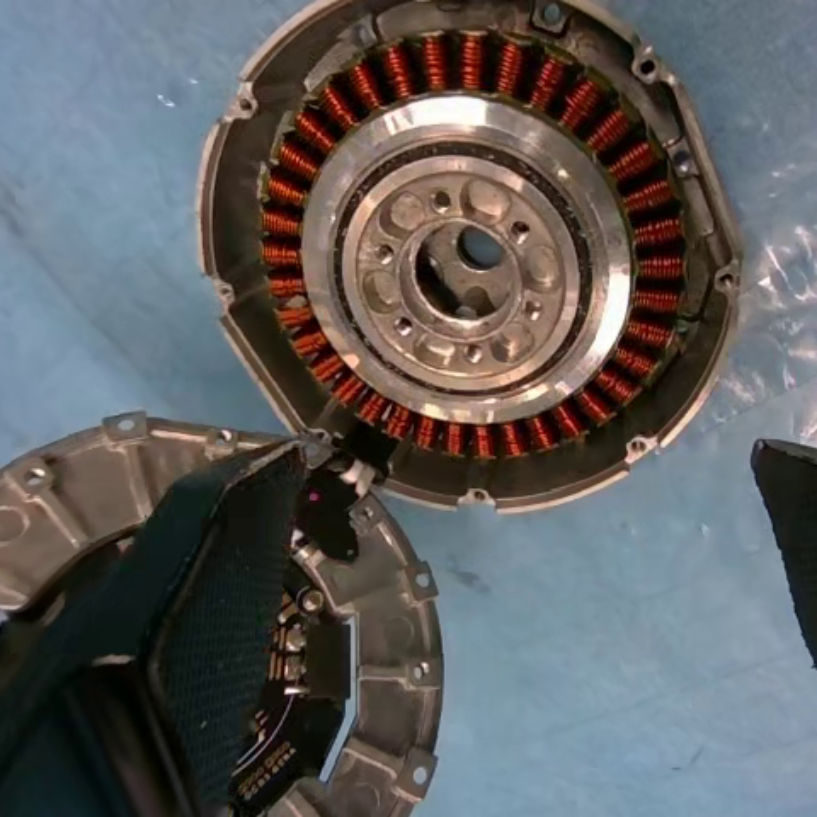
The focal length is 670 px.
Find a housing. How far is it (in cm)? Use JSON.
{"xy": [468, 252], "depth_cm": 13.0}
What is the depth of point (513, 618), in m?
0.197
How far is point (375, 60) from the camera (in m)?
0.107
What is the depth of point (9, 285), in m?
0.176
